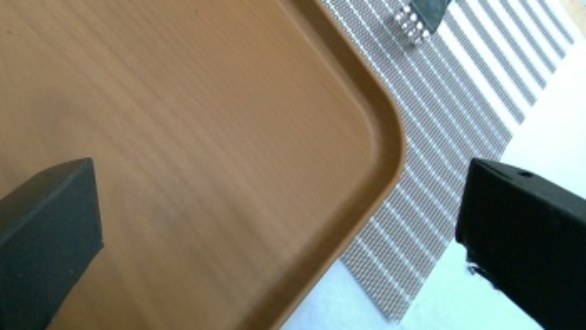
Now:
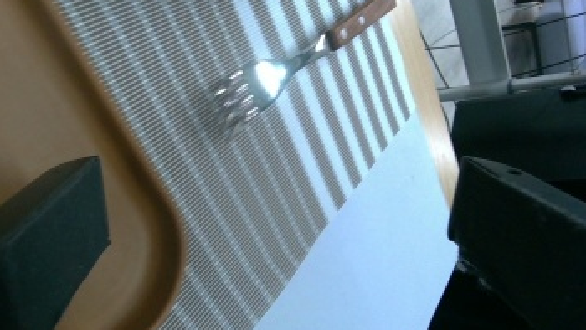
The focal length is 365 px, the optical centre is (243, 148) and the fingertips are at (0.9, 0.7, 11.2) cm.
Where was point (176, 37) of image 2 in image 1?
out of view
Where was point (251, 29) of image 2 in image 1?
out of view
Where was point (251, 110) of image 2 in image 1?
[423, 34]
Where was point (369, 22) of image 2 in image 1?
out of view
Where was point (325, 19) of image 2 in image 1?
out of view
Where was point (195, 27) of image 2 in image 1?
out of view
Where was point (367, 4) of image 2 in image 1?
out of view
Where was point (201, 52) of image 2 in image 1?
out of view
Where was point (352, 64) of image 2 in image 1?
out of view
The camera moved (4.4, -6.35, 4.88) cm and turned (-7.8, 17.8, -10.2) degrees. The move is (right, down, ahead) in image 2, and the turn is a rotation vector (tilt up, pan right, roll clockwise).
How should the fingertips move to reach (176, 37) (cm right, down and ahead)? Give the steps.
In image 1: out of view, so can't triangulate
Depth by eye: about 15.0 cm
Right of the camera = (x - centre x) * depth / focal length = (176 - 243) * 15.0 / 365 = -2.8 cm
Down from the camera = (y - centre y) * depth / focal length = (37 - 148) * 15.0 / 365 = -4.6 cm
Offset = (right, down, depth) - fingertips = (-2.8, -4.6, 15.0) - (0.9, 0.7, 11.2) = (-3.7, -5.3, 3.8) cm
Is that point where the fingertips would close? no
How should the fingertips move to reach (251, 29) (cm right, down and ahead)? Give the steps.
In image 1: out of view, so can't triangulate
Depth by eye: about 17.9 cm
Right of the camera = (x - centre x) * depth / focal length = (251 - 243) * 17.9 / 365 = 0.4 cm
Down from the camera = (y - centre y) * depth / focal length = (29 - 148) * 17.9 / 365 = -5.8 cm
Offset = (right, down, depth) - fingertips = (0.4, -5.8, 17.9) - (0.9, 0.7, 11.2) = (-0.5, -6.5, 6.7) cm
Is that point where the fingertips would close? no
